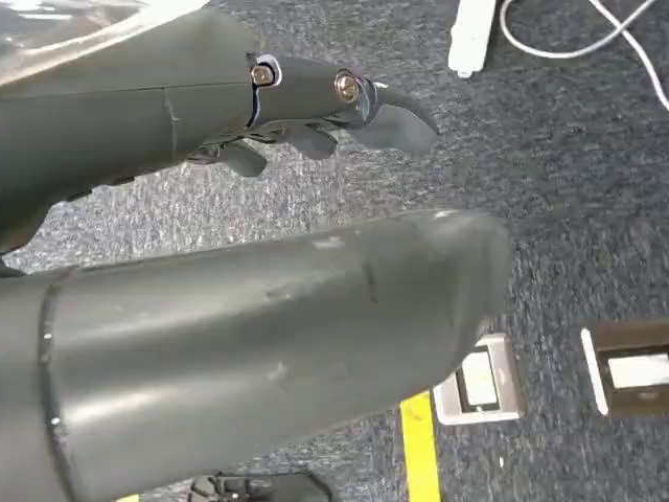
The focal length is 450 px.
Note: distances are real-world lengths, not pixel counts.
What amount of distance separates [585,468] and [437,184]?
43.6cm

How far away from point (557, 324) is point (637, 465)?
0.636ft

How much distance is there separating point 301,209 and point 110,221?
392 mm

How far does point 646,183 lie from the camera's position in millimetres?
644

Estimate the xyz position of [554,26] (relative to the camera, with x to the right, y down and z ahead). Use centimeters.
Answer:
(34.3, -35.1, 71.5)

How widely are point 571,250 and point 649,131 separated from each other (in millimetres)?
206

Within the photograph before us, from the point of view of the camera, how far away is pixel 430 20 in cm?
76.7

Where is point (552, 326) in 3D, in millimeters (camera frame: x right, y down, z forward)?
(300, 105, 632)

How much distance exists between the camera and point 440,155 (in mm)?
716

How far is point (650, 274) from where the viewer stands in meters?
0.621

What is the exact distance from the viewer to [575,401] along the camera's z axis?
609 mm

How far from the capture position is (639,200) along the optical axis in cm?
64.1

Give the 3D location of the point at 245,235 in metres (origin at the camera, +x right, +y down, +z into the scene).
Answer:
(-0.156, -0.026, 0.771)

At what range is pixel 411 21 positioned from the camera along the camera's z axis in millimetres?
774

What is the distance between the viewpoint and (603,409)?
600 millimetres

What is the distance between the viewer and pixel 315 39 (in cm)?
81.4

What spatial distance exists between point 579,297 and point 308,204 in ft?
1.396

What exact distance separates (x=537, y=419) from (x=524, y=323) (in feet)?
0.423
